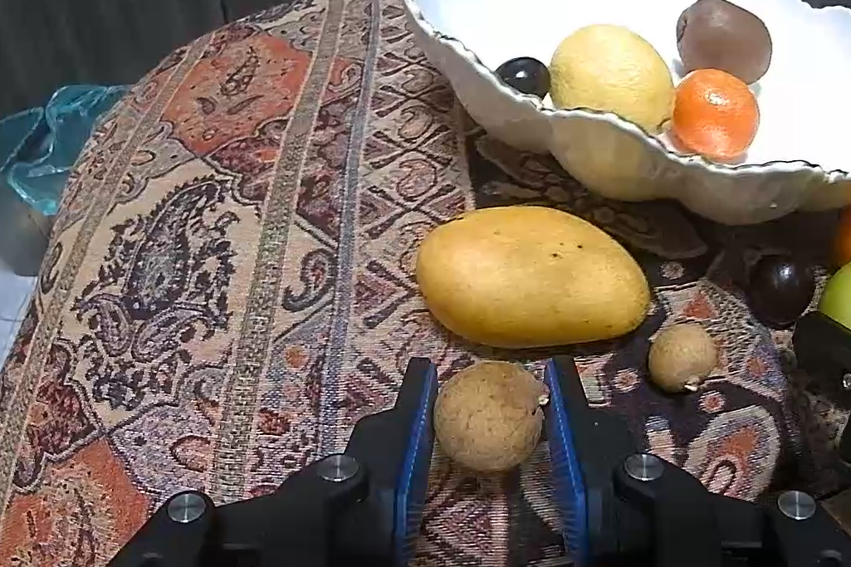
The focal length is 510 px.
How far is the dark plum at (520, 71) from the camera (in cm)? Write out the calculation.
Physical span ≈ 2.2 cm
Endpoints: (503, 63), (549, 86)
Span in the image = √((549 − 503)² + (86 − 63)²) = 51 px
Distance = focal length × physical span / span in the image = 510 × 2.2 / 51 = 22.0 cm
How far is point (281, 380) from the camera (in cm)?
15.5
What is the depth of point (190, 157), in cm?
22.8
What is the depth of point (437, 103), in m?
0.262
